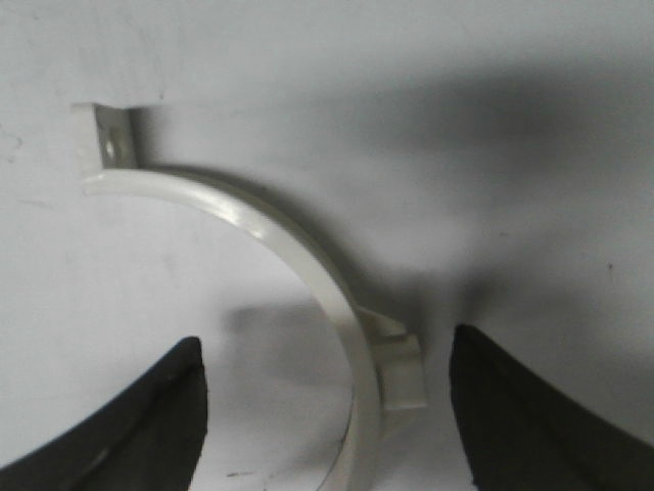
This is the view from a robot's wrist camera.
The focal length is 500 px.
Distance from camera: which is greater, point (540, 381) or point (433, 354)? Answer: Point (433, 354)
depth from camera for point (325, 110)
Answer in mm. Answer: ~134 millimeters
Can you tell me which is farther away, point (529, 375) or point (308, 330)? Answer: Point (308, 330)
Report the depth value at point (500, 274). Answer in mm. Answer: ~139 millimeters
